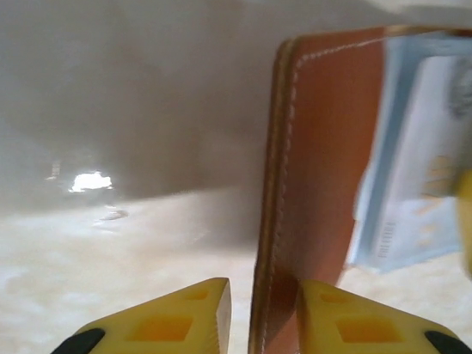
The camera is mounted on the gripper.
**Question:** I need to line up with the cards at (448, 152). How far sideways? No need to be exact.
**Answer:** Right: 7 cm

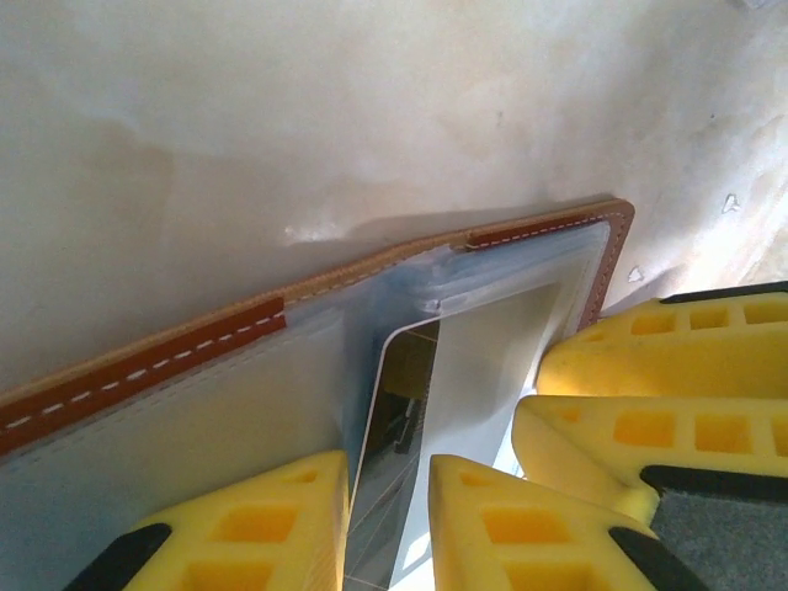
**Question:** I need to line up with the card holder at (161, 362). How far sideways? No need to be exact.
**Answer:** Left: 3 cm

